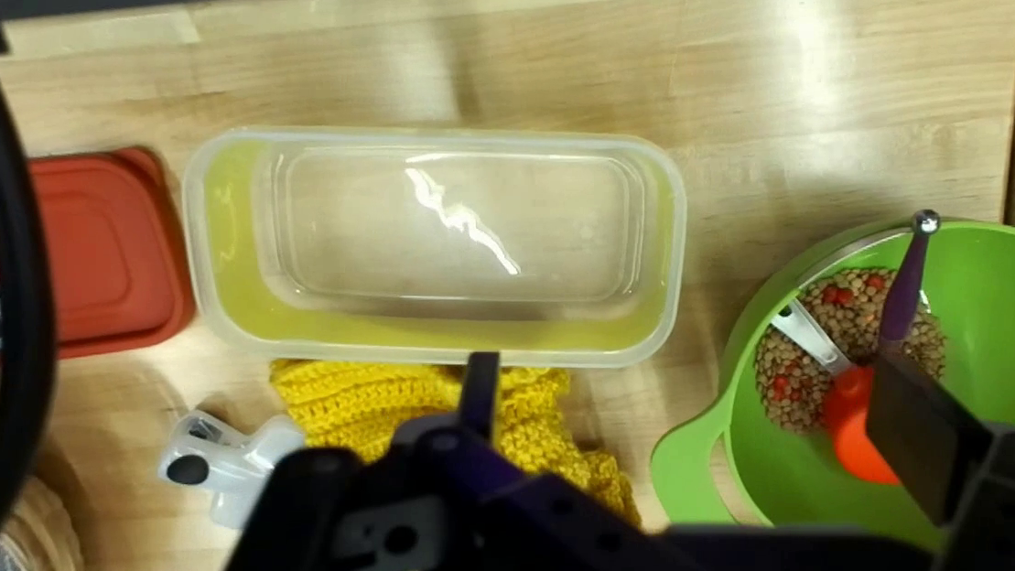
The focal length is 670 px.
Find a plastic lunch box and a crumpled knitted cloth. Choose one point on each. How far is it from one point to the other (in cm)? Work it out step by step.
Plastic lunch box: at (427, 331), depth ~ 38.1 cm
Crumpled knitted cloth: at (345, 402), depth ~ 39.7 cm
Offset in the image plane ~ 6.7 cm
Depth offset = 39.7 - 38.1 = 1.6 cm
Total distance = sqrt(offset in the image plane**2 + depth offset**2) = sqrt(6.7**2 + 1.6**2) = 6.9 cm
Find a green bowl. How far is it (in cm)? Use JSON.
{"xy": [1013, 346], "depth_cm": 37.0}
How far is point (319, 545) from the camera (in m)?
0.09
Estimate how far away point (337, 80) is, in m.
0.36
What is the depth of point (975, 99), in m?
0.36
